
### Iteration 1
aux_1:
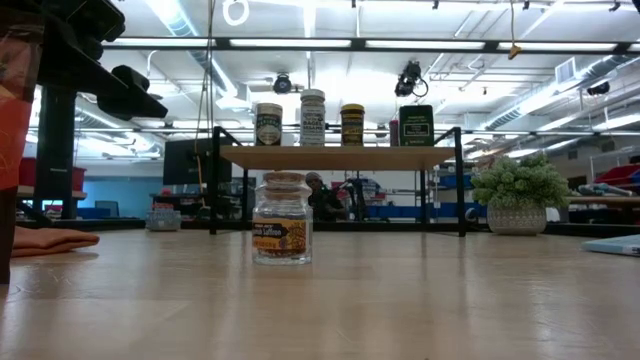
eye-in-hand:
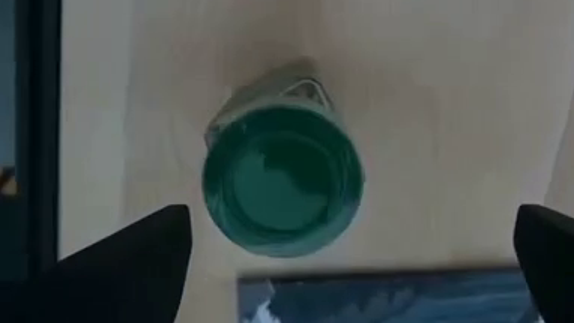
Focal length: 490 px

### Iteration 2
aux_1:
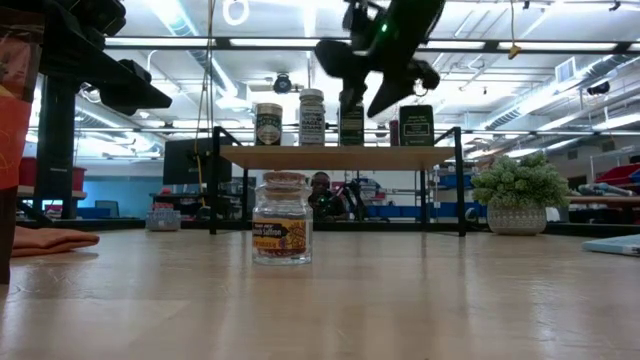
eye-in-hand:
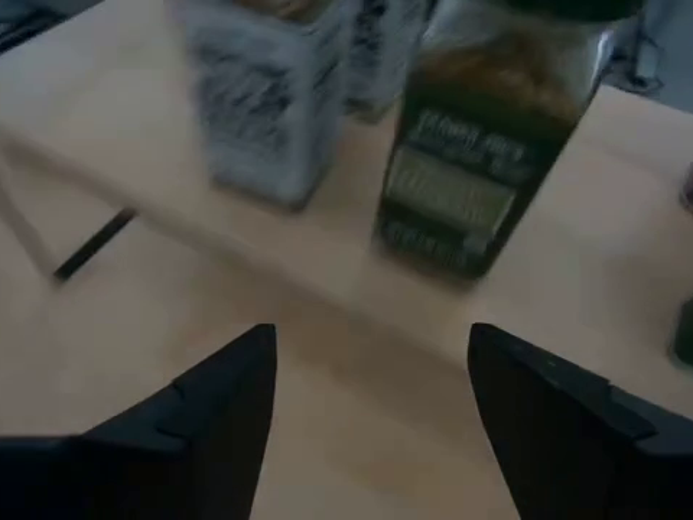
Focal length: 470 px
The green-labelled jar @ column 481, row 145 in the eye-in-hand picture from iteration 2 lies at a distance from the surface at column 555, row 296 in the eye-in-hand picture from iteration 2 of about 3.4 inches.
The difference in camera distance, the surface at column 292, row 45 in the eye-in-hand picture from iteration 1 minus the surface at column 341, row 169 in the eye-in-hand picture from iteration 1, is 4.0 inches.
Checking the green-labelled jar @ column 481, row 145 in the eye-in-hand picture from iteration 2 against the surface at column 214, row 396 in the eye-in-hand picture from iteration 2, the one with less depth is the surface at column 214, row 396 in the eye-in-hand picture from iteration 2.
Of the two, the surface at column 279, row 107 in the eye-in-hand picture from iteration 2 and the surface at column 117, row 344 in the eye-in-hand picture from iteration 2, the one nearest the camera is the surface at column 279, row 107 in the eye-in-hand picture from iteration 2.
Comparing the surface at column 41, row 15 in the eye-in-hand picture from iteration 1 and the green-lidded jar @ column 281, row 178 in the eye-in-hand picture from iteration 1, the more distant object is the surface at column 41, row 15 in the eye-in-hand picture from iteration 1.
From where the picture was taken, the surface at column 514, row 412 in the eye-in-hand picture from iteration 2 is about 3.3 inches away.
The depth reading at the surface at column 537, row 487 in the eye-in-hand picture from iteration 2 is 3.1 inches.
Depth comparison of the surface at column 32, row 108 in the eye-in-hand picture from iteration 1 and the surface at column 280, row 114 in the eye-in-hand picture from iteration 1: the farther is the surface at column 32, row 108 in the eye-in-hand picture from iteration 1.
